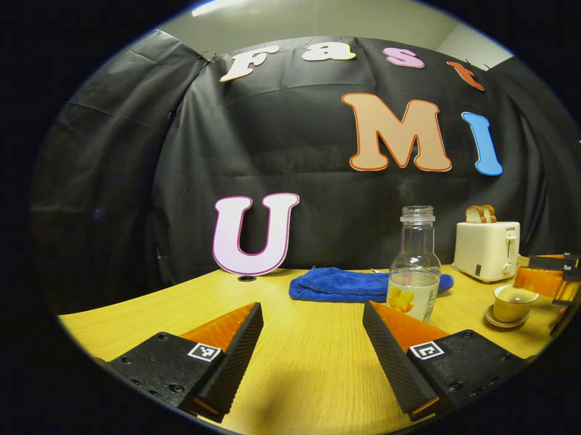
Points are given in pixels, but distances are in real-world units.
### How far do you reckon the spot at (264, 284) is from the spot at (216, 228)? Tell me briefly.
Approximately 32.0 cm.

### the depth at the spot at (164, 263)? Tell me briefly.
About 75.8 cm from the camera.

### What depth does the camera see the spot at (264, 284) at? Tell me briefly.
Estimated at 49.1 cm.

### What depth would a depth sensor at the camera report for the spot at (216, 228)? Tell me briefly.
The spot at (216, 228) sits about 68.5 cm away.

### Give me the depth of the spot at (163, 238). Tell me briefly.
Roughly 76.0 cm from the viewpoint.

